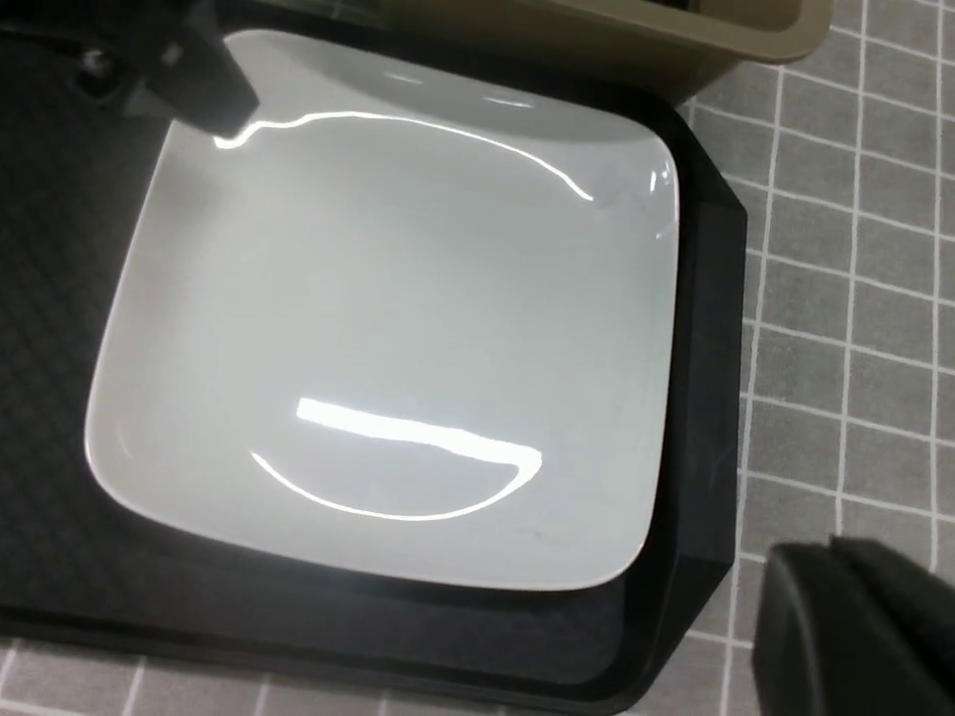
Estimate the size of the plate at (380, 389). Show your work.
Actual size ≈ 24.2 cm
Edges: (128, 255), (667, 389)
Apparent size = √((667 - 128)² + (389 - 255)²) = 555 px
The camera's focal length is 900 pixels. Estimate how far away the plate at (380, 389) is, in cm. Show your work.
Depth = focal length × actual size / apparent size = 900 × 24.2 / 555 = 39.2 cm
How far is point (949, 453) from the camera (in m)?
0.452
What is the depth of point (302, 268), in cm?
40.8
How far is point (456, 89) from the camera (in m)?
0.439
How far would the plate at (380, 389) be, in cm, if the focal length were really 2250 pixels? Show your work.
Depth = focal length × actual size / apparent size = 2250 × 24.2 / 555 = 98.1 cm
